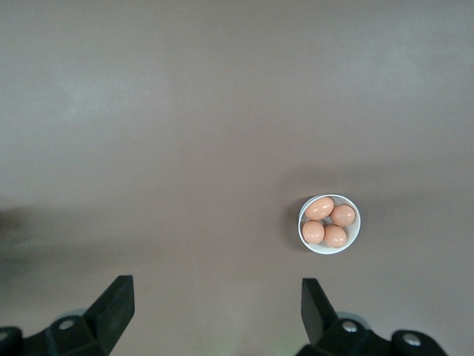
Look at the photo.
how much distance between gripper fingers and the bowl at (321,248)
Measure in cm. 42.8
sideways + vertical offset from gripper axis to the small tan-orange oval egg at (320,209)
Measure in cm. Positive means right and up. 16.7, -4.1
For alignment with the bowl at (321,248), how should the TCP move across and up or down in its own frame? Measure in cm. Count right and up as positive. 17.4, -11.7
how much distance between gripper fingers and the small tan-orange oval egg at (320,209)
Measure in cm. 40.9
